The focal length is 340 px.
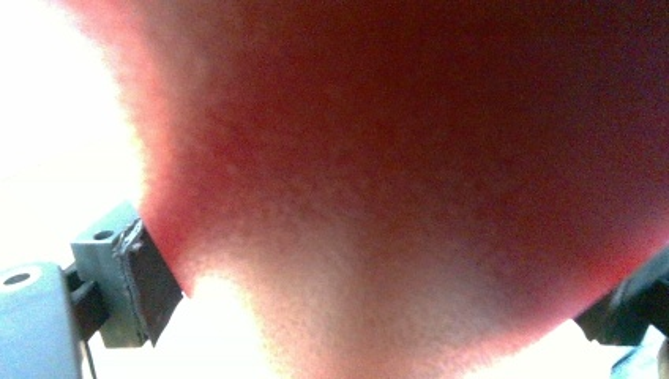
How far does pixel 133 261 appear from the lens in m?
0.066

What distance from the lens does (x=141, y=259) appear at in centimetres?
6.7

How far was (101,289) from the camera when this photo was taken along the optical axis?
0.222ft

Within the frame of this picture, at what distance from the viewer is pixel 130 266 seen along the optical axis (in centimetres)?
6.5

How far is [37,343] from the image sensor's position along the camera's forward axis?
4.9 centimetres

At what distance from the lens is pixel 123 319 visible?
70mm

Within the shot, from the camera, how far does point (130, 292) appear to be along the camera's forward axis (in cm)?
6.7

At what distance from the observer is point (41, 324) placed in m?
0.052
